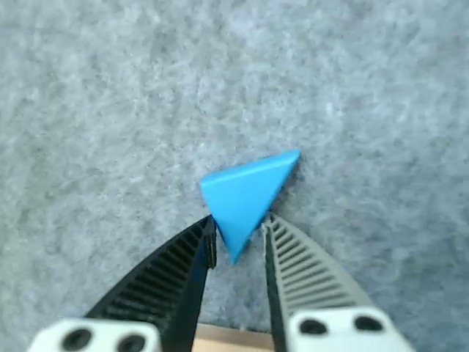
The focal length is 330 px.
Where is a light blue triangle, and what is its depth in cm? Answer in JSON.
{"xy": [239, 193], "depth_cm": 10.8}
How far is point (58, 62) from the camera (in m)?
0.111
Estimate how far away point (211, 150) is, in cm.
11.3
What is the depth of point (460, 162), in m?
0.104
